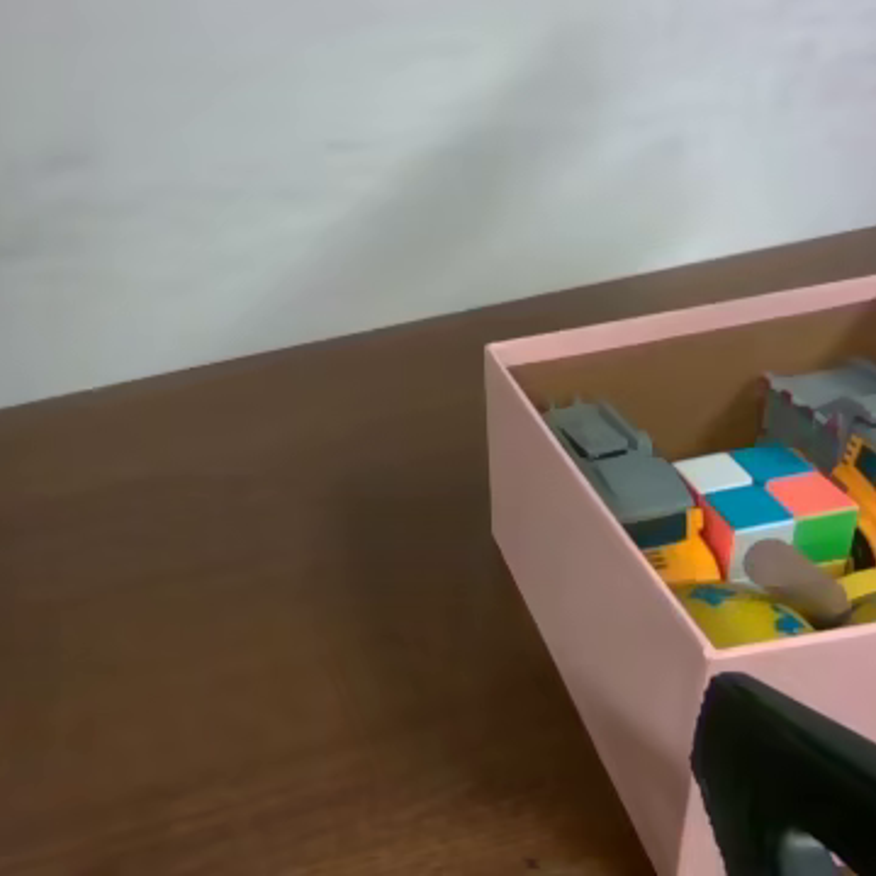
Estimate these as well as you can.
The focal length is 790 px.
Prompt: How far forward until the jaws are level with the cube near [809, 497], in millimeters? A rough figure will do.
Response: About 193 millimeters.

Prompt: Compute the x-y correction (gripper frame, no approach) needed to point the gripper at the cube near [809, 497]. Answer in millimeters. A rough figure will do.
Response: It's 187 millimeters to the right and 82 millimeters down in the gripper's frame.

